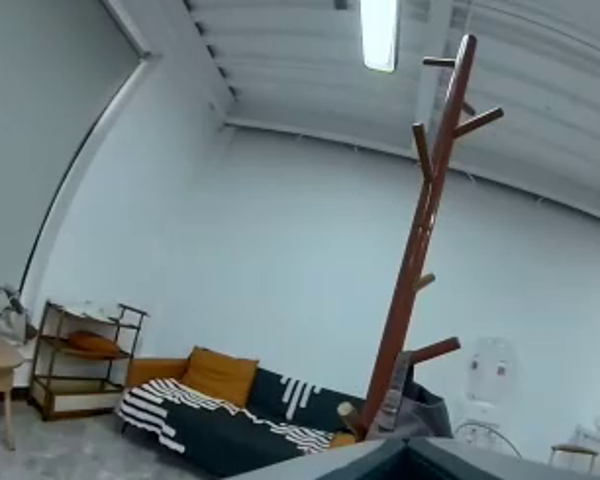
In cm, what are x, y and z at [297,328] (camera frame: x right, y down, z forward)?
(-4.1, 65.8, 221.6)

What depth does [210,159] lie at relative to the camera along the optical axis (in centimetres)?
304.0

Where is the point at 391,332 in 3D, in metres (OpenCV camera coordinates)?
(0.118, 0.123, 0.369)

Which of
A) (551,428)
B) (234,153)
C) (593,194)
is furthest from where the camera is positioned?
(234,153)

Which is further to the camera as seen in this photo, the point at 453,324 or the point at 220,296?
the point at 220,296

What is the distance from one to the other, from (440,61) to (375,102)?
1930 mm

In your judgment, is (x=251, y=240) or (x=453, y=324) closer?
(x=453, y=324)

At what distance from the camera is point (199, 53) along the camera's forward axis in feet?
7.965

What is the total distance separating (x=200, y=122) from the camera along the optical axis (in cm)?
281.9

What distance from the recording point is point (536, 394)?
4.899ft

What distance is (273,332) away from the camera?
225.0 centimetres

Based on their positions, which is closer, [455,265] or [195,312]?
[455,265]

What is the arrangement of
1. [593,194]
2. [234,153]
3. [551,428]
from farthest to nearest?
[234,153] → [593,194] → [551,428]

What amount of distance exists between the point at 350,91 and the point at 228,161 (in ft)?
4.262

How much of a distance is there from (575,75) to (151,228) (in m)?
3.252

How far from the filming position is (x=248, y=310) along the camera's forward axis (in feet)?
7.760

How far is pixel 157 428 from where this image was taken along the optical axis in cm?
156.2

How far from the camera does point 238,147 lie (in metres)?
3.006

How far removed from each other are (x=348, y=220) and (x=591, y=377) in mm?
2413

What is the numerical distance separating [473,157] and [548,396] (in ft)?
6.736

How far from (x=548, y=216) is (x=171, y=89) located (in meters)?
3.300

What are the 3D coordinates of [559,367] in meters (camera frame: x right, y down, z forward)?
(1.912, 0.928, 1.504)

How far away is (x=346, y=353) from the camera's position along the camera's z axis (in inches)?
80.74
